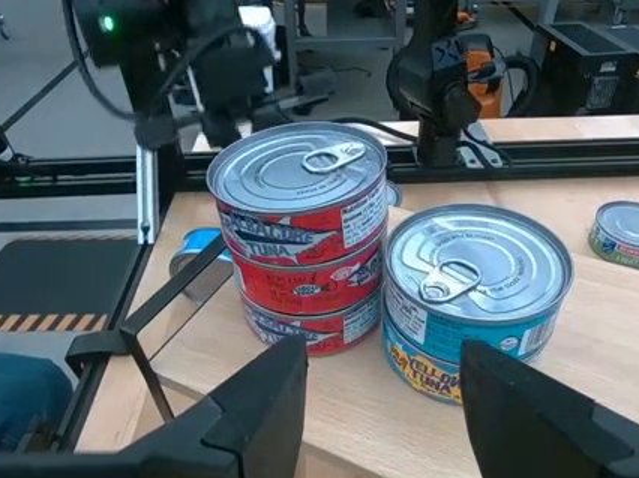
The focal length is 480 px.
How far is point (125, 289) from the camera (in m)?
0.514
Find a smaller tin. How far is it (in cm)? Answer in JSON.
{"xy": [635, 233], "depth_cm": 51.6}
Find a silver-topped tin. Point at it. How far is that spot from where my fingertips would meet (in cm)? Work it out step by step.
Where the fingertips would meet: at (390, 356), depth ≈ 10.9 cm
Silver-topped tin: at (479, 268), depth ≈ 22.0 cm
Ahead = object depth − fingertip depth = 22.0 − 10.9 = 11.1 cm
Right of the fingertips ≈ 5.1 cm
Down from the fingertips ≈ -2.1 cm
Straight-line distance = √(ahead² + right² + down²) = √(11.1² + 5.1² + (-2.1)²) = 12.4 cm
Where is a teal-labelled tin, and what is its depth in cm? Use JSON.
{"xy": [432, 375], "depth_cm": 22.9}
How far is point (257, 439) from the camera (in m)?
0.062
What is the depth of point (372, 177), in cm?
21.7
